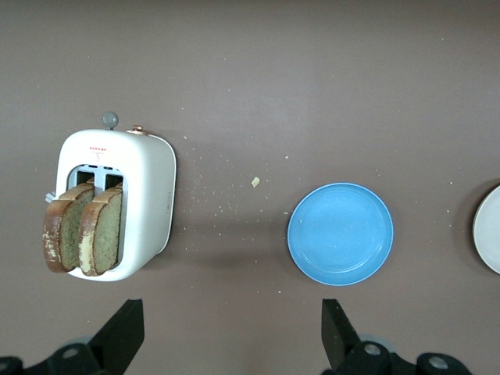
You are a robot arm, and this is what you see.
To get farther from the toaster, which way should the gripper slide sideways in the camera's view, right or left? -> Right.
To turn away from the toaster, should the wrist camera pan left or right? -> Right.
